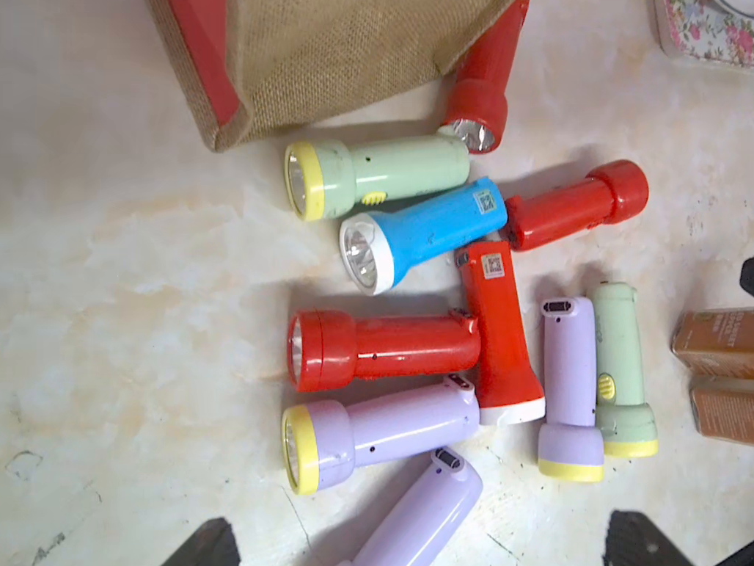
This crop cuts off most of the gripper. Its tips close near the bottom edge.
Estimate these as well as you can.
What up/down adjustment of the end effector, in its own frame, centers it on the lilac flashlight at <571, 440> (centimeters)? Down by 16.2 cm
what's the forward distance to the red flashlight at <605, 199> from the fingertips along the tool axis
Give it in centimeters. 30.1 cm
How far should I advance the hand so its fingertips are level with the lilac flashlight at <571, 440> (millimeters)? 190 mm
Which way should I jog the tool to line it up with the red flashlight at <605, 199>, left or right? Right
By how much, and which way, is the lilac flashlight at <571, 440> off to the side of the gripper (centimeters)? Right by 10.6 cm
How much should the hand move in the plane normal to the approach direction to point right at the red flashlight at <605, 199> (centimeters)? Right by 14.5 cm; down by 3.7 cm
